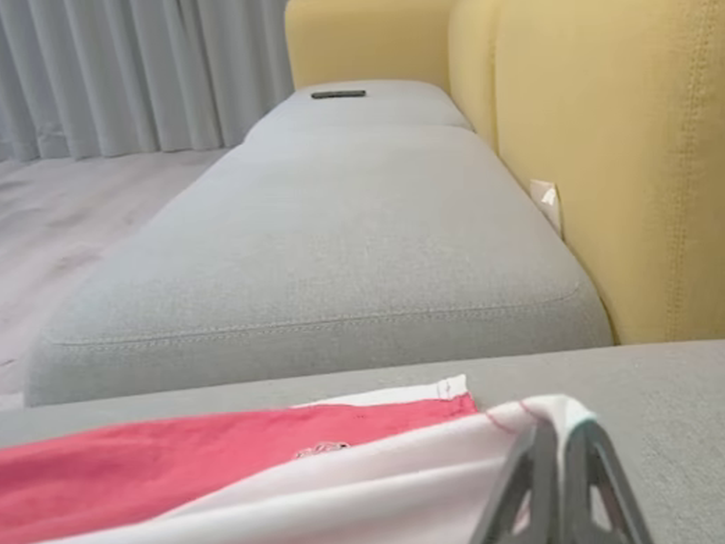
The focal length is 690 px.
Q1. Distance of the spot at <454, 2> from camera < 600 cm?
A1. Yes.

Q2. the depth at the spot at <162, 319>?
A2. The depth is 70.0 cm.

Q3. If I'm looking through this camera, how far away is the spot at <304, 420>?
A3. I'd estimate 35.7 cm.

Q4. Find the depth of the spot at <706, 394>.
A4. 37.7 cm or so.

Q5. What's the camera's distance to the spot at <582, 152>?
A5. It's about 82.8 cm away.

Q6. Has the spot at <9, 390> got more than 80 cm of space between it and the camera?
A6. Yes.

